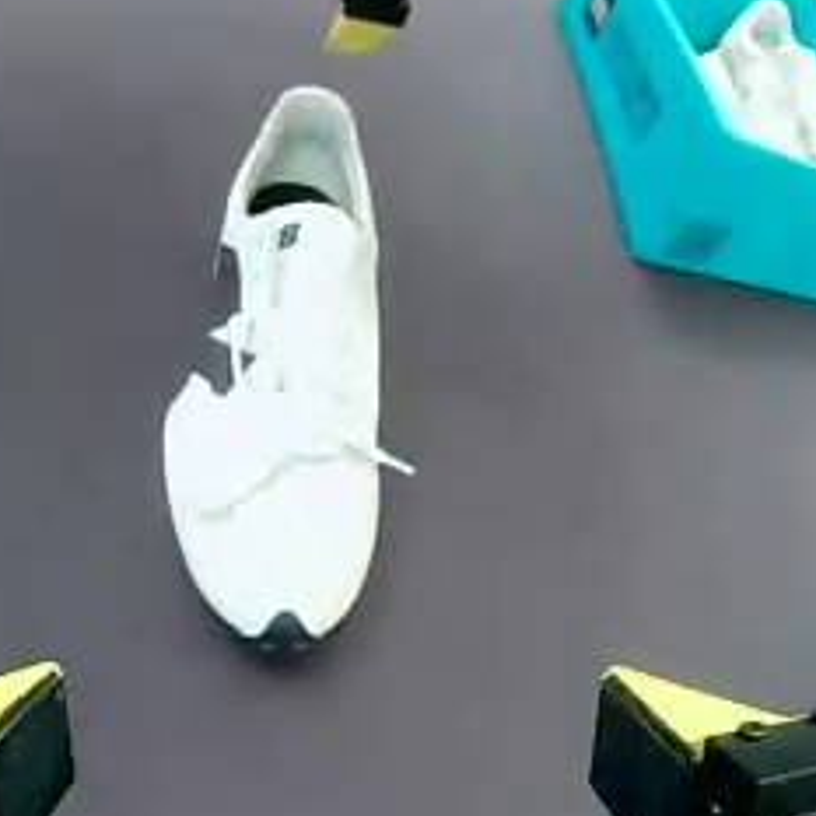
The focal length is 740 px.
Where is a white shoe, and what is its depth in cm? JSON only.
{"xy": [271, 453], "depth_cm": 33.0}
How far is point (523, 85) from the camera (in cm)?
60.4
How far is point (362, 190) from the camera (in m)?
0.400
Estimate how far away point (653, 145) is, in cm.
49.5
